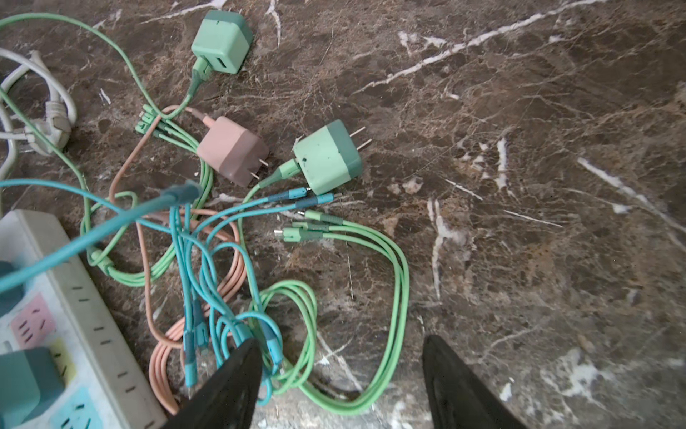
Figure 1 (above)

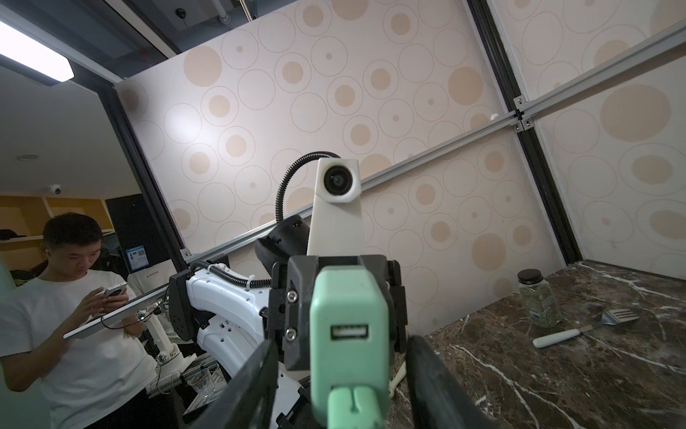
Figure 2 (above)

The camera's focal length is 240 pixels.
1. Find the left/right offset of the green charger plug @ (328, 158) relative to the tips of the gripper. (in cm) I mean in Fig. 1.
left: 0.9
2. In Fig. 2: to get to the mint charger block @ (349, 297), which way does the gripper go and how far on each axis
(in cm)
right: 0.3, then up: 2.8, then back: 0.3
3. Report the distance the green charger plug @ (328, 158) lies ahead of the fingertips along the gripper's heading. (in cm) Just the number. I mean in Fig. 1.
11.9
